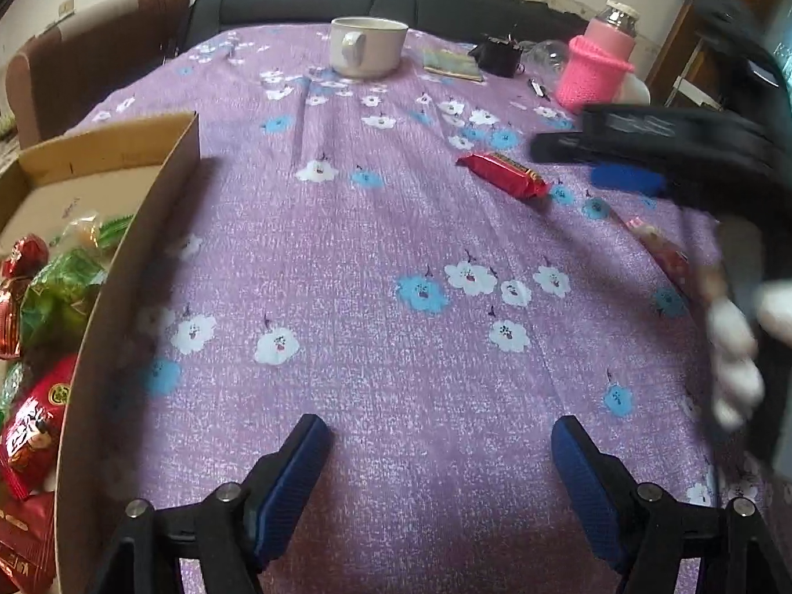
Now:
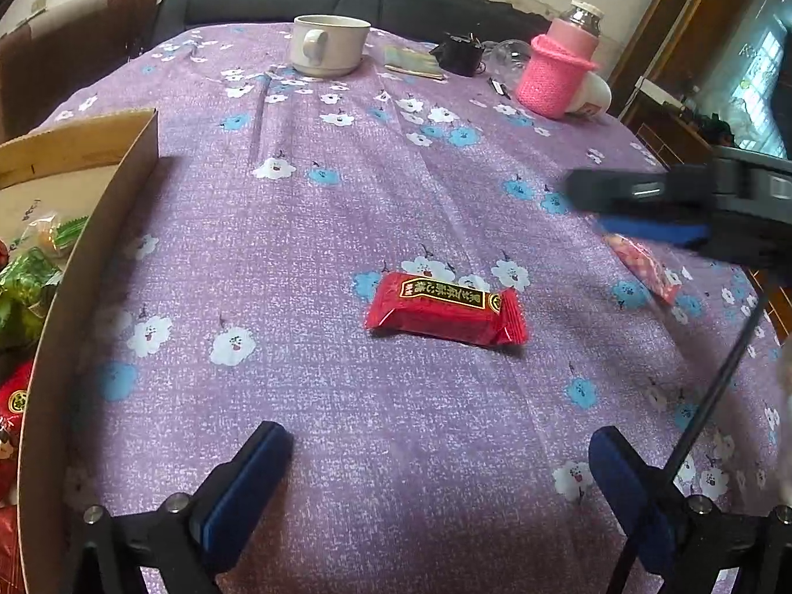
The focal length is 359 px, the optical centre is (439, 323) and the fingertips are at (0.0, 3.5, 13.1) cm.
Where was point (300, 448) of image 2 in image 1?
[340, 446]
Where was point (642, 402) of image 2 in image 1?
[677, 411]
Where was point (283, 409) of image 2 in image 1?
[325, 408]
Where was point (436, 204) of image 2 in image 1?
[478, 209]
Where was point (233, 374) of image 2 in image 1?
[277, 373]
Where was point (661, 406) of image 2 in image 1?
[696, 416]
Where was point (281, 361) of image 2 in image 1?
[324, 362]
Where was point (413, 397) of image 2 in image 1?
[453, 400]
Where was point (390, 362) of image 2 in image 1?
[432, 366]
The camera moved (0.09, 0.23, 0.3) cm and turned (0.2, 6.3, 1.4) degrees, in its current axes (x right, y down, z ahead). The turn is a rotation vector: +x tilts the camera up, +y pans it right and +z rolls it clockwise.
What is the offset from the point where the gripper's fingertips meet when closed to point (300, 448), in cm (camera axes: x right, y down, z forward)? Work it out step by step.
Same point in image 1: (340, 446)
Lens distortion: too large to triangulate
Estimated depth ≈ 11.1 cm
Right of the camera ≈ -4.8 cm
Down from the camera ≈ 4.3 cm
Offset = (right, down, depth) - fingertips = (-4.8, 4.3, 11.1) - (0.0, 3.5, 13.1) = (-4.8, 0.8, -2.0) cm
Between the fingers? maybe
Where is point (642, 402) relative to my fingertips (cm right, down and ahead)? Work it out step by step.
Same point in image 1: (677, 411)
Lens distortion: too large to triangulate
Estimated depth ≈ 17.1 cm
Right of the camera ≈ 11.2 cm
Down from the camera ≈ 4.3 cm
Offset = (right, down, depth) - fingertips = (11.2, 4.3, 17.1) - (0.0, 3.5, 13.1) = (11.2, 0.8, 4.0) cm
Between the fingers? no
